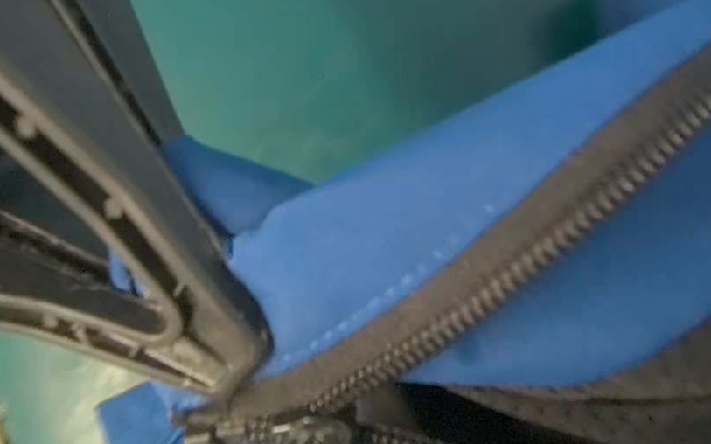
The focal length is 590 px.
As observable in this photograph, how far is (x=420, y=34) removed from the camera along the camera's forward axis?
318mm

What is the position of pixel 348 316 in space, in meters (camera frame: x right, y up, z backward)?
(-0.001, -0.013, -0.091)

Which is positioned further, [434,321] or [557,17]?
[557,17]

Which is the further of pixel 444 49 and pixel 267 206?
pixel 444 49

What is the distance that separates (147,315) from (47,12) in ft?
0.153

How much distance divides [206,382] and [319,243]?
0.029m

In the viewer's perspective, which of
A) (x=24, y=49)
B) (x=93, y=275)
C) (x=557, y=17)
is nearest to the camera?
(x=24, y=49)

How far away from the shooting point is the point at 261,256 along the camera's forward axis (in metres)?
0.090

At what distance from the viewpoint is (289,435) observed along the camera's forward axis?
94 millimetres

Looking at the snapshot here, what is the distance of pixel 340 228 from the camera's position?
0.090 metres

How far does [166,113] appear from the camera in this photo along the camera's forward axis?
92 millimetres

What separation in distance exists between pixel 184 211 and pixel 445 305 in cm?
4.0

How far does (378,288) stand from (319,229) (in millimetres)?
12

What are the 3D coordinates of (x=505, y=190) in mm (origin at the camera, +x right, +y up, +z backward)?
(22, 5, -89)

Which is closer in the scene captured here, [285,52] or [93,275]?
[93,275]

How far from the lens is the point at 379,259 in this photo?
0.294ft

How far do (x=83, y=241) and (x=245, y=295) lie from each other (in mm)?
31

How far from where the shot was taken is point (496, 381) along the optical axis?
0.353 feet

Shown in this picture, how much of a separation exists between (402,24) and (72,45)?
10.23 inches

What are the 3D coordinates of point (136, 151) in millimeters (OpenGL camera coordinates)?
(-32, 10, -84)

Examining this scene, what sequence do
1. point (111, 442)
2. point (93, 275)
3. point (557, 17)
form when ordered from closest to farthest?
point (93, 275)
point (111, 442)
point (557, 17)

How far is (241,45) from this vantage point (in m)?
0.332

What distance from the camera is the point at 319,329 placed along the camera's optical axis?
91mm
